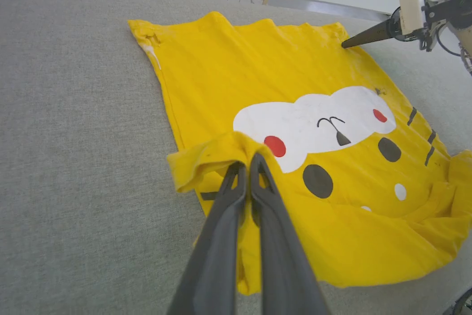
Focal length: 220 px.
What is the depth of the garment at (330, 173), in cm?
22.9
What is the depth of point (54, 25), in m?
0.219
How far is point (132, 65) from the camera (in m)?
0.219
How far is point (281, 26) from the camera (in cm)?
32.6
